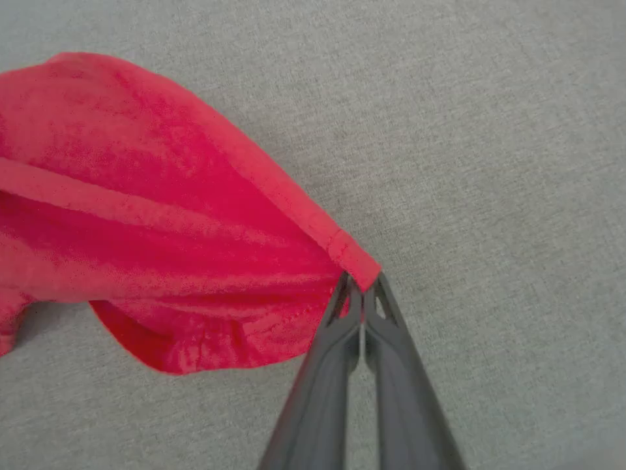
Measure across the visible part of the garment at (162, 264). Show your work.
Actual size: about 13.2 cm
Endpoints: (161, 76), (163, 371)
Size in pixels = sqrt((163 - 161)^2 + (371 - 76)^2) = 295 px
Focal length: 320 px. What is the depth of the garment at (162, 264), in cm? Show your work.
Depth = focal length * actual size / size in pixels = 320 * 13.2 / 295 = 14.3 cm
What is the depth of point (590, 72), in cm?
18.0
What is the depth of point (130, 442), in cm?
13.3
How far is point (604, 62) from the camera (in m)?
0.182
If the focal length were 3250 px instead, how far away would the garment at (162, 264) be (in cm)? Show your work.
Depth = focal length * actual size / size in pixels = 3250 * 13.2 / 295 = 145.4 cm
